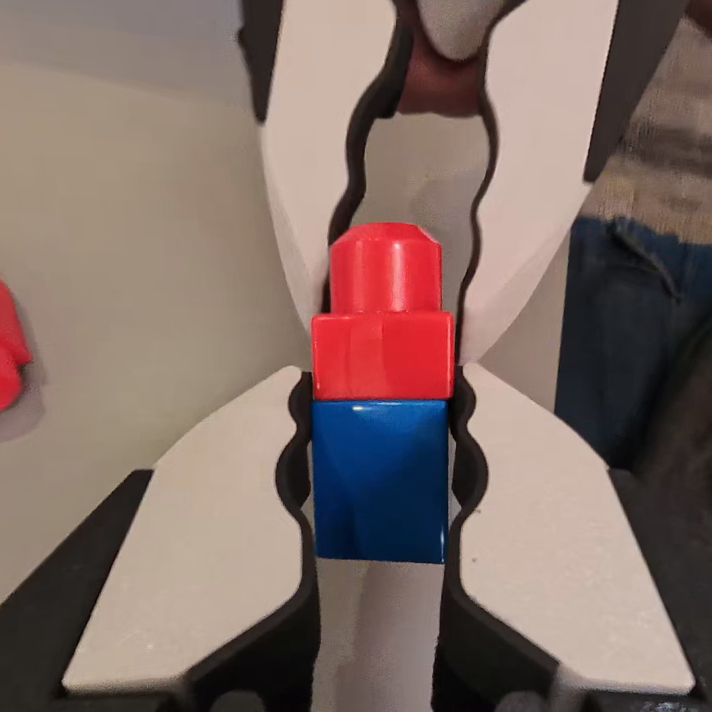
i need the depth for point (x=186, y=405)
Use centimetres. Approximately 23.2 cm
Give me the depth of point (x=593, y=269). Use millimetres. Approximately 394 mm
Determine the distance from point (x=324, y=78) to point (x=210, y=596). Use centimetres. Approximately 11.9 cm
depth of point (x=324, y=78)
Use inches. Approximately 5.4 in
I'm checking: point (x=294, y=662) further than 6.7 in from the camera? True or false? False
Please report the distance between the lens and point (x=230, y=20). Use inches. Approximately 13.1 in
